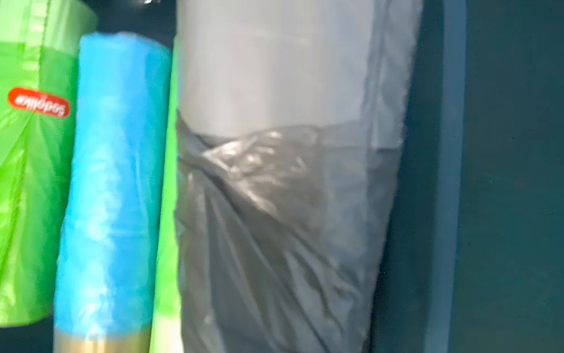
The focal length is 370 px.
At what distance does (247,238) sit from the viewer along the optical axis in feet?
0.220

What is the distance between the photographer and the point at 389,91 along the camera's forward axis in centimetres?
7.2

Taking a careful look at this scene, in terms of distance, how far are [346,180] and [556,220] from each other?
18.2cm

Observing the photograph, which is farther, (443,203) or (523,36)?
(523,36)

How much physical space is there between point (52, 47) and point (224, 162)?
0.469 feet

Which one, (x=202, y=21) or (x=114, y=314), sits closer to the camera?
(x=202, y=21)

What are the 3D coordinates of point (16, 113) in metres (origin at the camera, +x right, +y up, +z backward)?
(-0.119, 0.026, -0.155)

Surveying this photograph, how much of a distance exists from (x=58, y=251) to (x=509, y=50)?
0.796 feet

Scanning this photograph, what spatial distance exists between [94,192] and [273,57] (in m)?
0.121

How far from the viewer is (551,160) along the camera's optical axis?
0.666ft

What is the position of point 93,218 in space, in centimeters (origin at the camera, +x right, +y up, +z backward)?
(-8.2, -1.7, -15.3)

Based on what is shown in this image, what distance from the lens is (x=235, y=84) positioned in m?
0.068

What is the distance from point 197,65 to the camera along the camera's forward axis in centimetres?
7.1

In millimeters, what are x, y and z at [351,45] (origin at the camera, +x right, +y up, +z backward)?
(12, 22, -68)

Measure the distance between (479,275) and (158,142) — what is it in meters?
0.170

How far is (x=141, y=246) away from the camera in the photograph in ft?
0.519

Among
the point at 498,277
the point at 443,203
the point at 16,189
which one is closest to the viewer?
the point at 443,203

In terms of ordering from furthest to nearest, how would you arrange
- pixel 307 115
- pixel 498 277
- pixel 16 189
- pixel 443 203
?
1. pixel 498 277
2. pixel 16 189
3. pixel 443 203
4. pixel 307 115

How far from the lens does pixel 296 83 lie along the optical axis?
0.221ft

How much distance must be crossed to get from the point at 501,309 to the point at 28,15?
10.28 inches

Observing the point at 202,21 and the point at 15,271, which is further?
the point at 15,271

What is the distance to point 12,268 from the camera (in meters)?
0.153

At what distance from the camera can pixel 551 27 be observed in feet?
0.678
